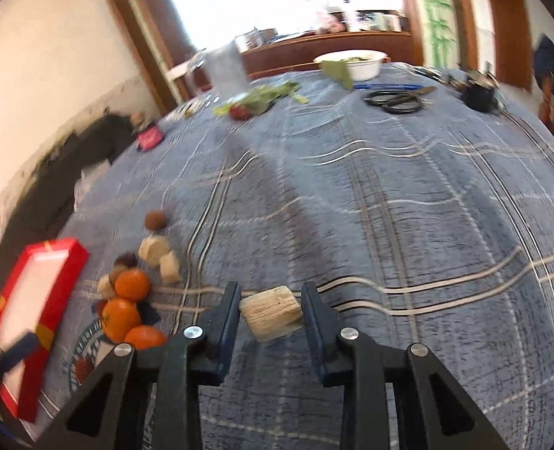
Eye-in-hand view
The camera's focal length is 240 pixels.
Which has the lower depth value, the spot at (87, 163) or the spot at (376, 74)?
the spot at (376, 74)
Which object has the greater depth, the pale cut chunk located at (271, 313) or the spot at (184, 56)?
the spot at (184, 56)
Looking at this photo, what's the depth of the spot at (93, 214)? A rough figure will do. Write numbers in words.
thirty-one centimetres
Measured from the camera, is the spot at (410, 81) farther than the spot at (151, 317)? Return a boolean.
true
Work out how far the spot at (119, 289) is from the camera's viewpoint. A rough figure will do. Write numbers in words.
fifteen centimetres
